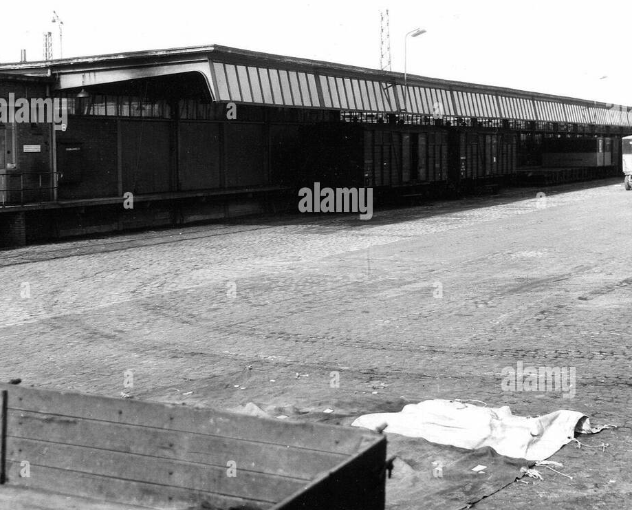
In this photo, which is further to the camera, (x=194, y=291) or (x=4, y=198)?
(x=4, y=198)

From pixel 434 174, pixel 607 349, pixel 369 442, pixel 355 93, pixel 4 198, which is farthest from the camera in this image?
pixel 434 174

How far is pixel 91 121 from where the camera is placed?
26382 millimetres

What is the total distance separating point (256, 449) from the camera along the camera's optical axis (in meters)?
4.01

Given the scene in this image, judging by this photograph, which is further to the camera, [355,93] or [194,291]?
[355,93]

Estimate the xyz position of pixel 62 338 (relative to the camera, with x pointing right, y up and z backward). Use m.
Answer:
(-3.38, -1.11, -11.43)

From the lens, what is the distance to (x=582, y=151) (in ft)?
209

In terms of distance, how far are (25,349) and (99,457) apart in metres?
6.87

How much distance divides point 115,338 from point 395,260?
905 cm

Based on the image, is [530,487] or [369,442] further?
[530,487]

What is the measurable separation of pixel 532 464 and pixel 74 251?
688 inches

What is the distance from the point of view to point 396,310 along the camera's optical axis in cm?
1311

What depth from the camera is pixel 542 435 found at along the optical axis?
6.87 metres

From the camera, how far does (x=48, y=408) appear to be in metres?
4.47

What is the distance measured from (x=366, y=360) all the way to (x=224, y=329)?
2.75m

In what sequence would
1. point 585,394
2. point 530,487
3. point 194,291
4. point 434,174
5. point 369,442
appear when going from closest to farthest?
point 369,442, point 530,487, point 585,394, point 194,291, point 434,174

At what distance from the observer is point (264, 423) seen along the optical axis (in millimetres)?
3993

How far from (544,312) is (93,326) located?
6.66 meters

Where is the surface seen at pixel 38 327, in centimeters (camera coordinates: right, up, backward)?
(-393, -103, -1214)

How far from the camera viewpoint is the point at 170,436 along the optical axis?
4.23 m

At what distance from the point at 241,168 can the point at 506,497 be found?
27849mm

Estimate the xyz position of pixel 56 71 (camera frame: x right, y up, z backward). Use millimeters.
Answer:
(-7708, 5428, -25193)

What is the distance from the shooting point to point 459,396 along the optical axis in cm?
825
